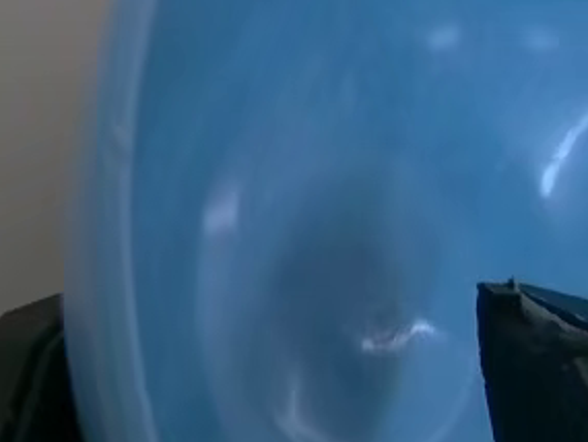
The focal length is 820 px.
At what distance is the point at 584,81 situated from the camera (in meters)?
0.144

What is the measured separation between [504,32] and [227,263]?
0.202 ft

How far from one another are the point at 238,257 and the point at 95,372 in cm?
4.6

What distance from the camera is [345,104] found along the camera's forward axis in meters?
0.126

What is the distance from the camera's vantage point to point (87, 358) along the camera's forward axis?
0.236 ft

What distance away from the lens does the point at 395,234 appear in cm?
13.2

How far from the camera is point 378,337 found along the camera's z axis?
0.421 ft

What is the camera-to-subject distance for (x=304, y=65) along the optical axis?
4.70 inches

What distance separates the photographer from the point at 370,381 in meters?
0.126

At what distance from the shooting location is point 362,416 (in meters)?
0.124

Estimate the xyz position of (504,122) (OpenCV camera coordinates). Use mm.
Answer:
(35, -17, 142)

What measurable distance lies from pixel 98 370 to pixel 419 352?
0.071 meters

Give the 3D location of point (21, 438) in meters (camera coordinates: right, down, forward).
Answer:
(-0.022, 0.018, 0.065)

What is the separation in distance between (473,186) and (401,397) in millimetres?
38

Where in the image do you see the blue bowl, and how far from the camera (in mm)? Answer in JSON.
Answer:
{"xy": [477, 205], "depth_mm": 141}
